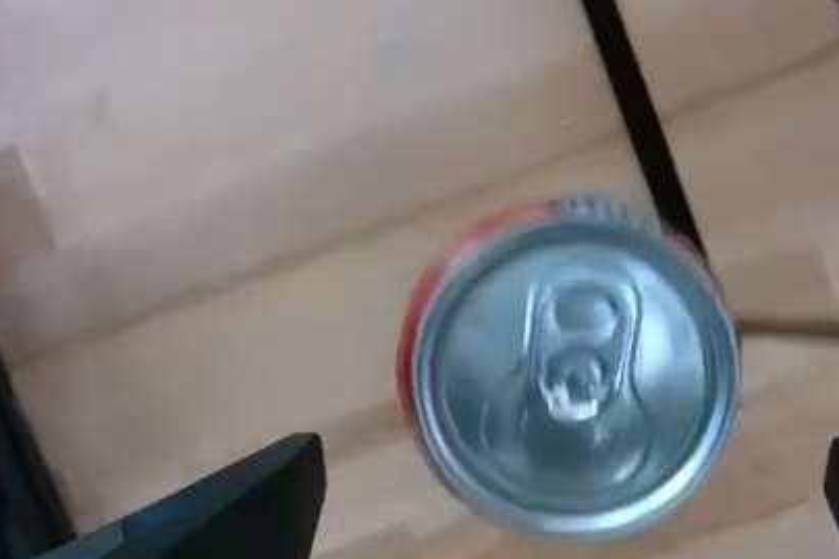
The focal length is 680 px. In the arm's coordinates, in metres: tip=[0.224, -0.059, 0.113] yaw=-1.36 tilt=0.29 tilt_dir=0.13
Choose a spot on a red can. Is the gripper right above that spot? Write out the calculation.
Red can: at (570, 391)
Spot straight below the gripper: (577, 461)
Offset right in the picture ≈ -0.002 m
Offset up in the picture ≈ 0.012 m
Picture right, in the arm's axes = (cos(yaw), sin(yaw)) = (cos(-1.36), sin(-1.36)) = (0.209, -0.978)
Picture up, in the arm's axes = (-sin(yaw), cos(yaw)) = (0.978, 0.209)
Move = offset right · picture right + offset up · picture up = -0.002 · (0.209, -0.978) + 0.012 · (0.978, 0.209) = (0.011, 0.004) m
New position = tip + move = (0.224, -0.059) + (0.011, 0.004) = (0.235, -0.055) m
Length of the move = √(0.011² + 0.004²) = 0.012 m
Lined up (within 0.02 m)? 0.012 < 0.02, so yes
